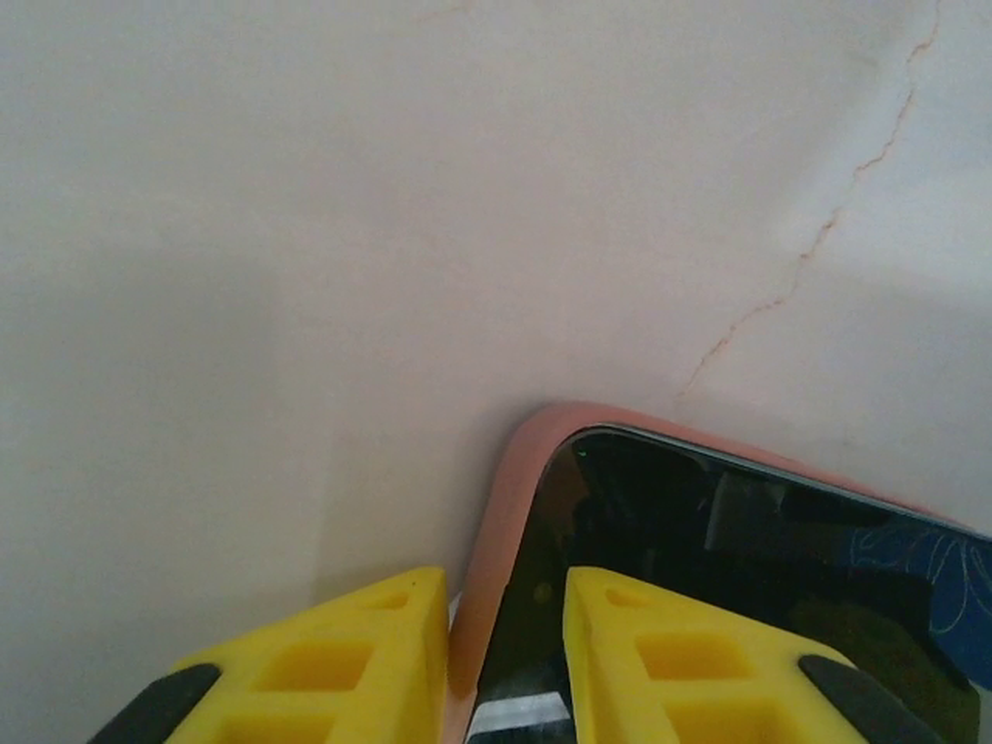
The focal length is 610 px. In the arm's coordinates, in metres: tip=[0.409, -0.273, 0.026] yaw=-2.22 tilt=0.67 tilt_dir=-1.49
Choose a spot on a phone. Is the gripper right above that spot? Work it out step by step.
Phone: pixel (760, 535)
Spot straight below the gripper: (501, 594)
Error right in the picture ≈ 0.059 m
Error up in the picture ≈ 0.001 m
Picture right, in the arm's axes = (cos(yaw), sin(yaw)) = (cos(-2.22), sin(-2.22)) = (-0.605, -0.797)
Picture up, in the arm's axes = (-sin(yaw), cos(yaw)) = (0.797, -0.605)
Move = error right × picture right + error up × picture up = 0.059 × (-0.605, -0.797) + 0.001 × (0.797, -0.605) = (-0.035, -0.048) m
New position = tip + move = (0.409, -0.273) + (-0.035, -0.048) = (0.374, -0.321) m
Length of the move = √((-0.035)² + (-0.048)²) = 0.059 m
Lined up (within 0.02 m)? 0.059 ≥ 0.02, so no
